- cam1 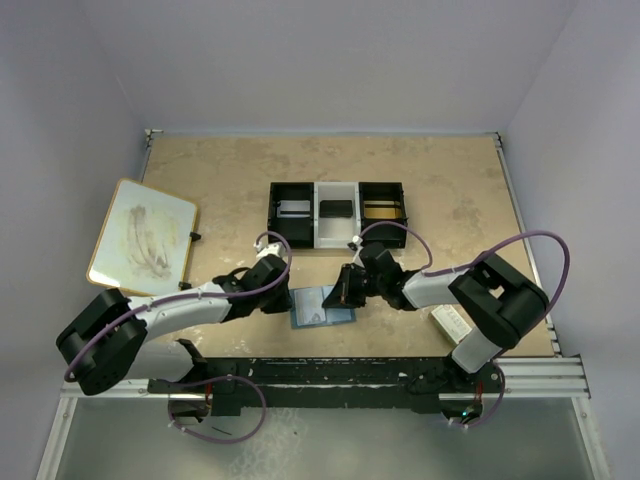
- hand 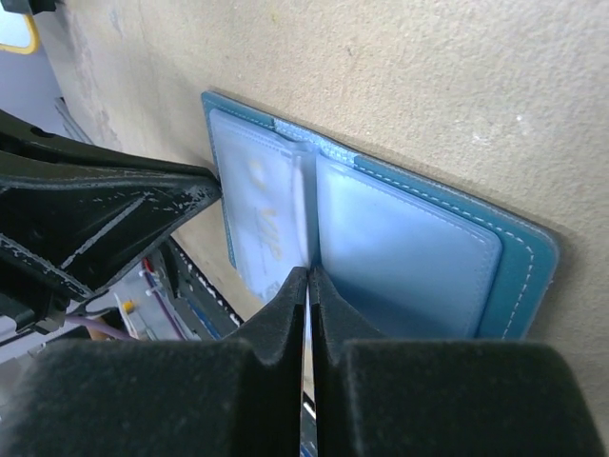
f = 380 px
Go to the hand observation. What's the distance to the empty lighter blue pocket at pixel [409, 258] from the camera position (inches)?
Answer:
4.2 inches.
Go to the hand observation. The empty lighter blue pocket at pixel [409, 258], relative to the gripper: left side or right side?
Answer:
Right.
